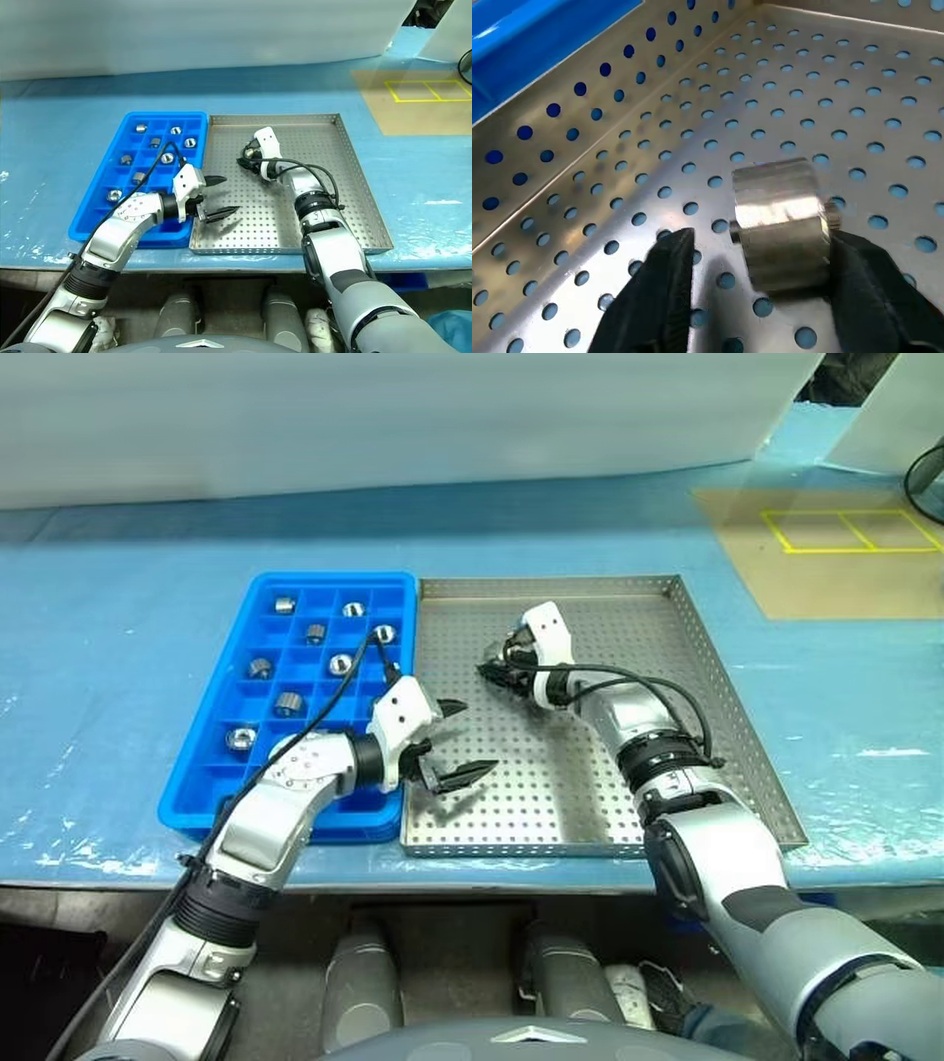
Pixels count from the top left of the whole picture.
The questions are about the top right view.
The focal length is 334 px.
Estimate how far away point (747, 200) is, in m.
0.096
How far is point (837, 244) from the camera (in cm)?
9.4
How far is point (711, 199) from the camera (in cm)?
13.2
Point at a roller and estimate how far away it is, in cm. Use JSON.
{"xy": [780, 223], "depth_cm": 8.9}
